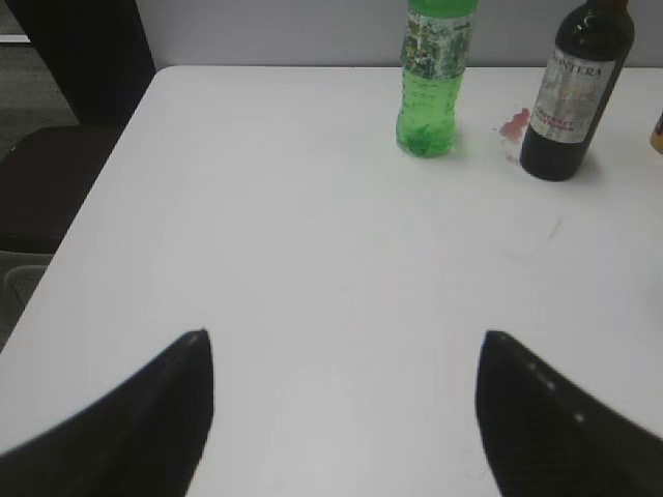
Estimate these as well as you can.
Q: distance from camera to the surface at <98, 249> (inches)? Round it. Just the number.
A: 18
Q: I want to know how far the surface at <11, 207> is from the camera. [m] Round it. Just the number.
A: 0.82
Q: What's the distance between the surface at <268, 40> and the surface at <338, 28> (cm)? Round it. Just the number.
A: 9
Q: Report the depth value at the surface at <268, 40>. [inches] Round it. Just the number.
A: 25
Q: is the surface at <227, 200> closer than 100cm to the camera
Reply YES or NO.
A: YES
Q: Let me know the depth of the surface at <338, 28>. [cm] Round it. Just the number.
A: 63
